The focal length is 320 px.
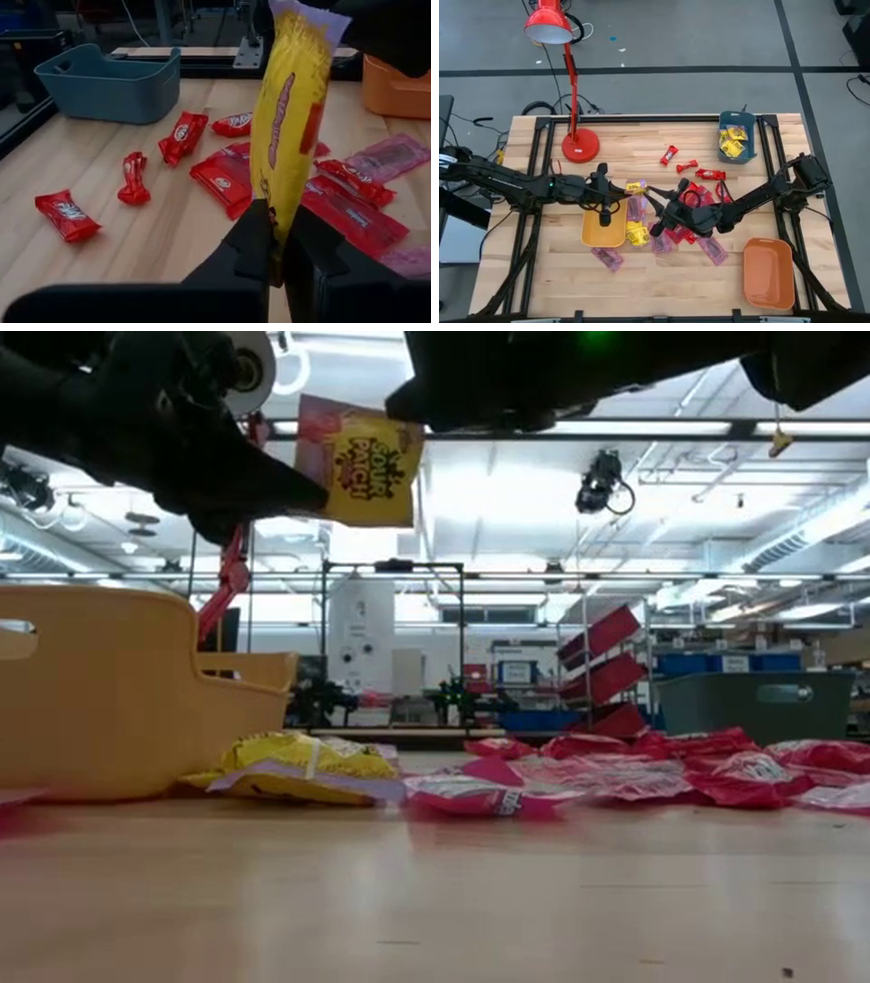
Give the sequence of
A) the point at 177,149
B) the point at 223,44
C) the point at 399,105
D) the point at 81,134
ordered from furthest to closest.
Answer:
1. the point at 223,44
2. the point at 81,134
3. the point at 399,105
4. the point at 177,149

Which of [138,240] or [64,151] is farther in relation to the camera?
[64,151]

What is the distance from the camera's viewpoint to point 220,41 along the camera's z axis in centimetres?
326.7

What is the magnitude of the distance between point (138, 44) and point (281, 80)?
334.7 centimetres

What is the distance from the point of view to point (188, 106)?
534mm

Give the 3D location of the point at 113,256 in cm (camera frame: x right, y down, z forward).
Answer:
(-9.5, 8.9, 30.9)

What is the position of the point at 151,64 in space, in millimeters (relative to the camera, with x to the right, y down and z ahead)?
(-108, -167, 560)

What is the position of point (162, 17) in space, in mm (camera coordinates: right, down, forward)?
(-426, -1160, 2611)

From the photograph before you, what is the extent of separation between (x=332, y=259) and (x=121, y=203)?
330mm

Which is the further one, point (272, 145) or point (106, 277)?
point (106, 277)

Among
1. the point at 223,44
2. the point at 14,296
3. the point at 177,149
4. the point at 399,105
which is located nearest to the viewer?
the point at 14,296

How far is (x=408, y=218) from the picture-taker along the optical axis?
311 millimetres

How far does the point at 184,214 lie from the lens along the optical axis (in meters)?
0.345

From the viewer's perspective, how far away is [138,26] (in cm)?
292.8

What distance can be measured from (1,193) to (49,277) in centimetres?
15.8

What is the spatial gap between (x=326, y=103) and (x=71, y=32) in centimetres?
225.5

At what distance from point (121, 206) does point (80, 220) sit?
4.7 cm

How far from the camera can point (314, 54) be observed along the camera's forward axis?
77mm

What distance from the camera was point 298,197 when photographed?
0.279 ft

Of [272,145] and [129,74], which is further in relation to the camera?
[129,74]

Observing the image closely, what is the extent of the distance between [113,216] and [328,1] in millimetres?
293

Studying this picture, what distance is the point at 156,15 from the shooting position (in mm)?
2765

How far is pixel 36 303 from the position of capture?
3.7cm
